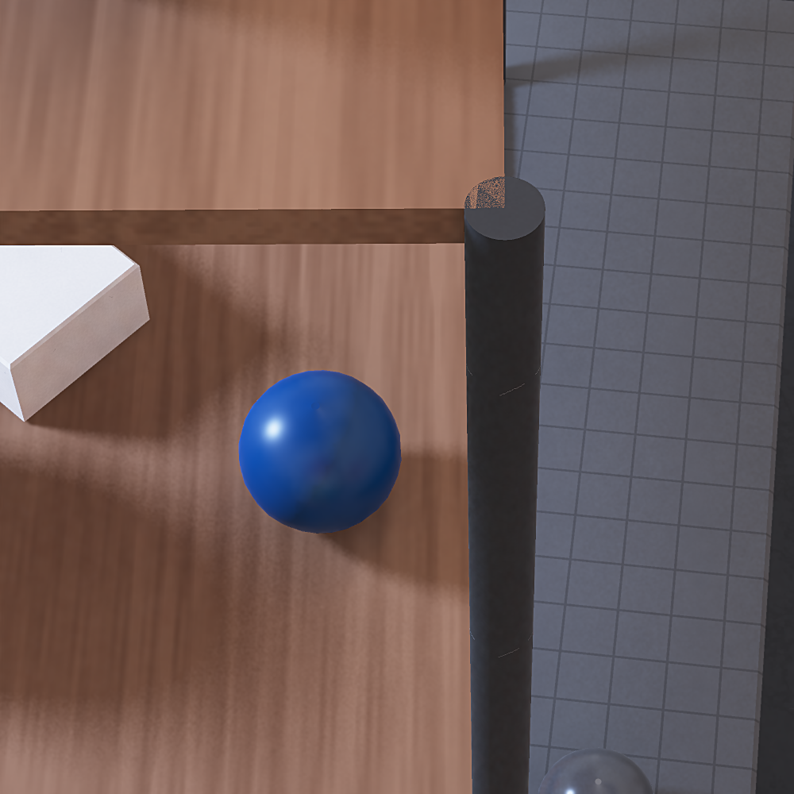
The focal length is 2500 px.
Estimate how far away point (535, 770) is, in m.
0.928
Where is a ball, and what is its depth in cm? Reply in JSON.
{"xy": [320, 451], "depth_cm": 63.7}
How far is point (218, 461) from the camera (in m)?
0.683
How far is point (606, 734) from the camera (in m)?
0.935
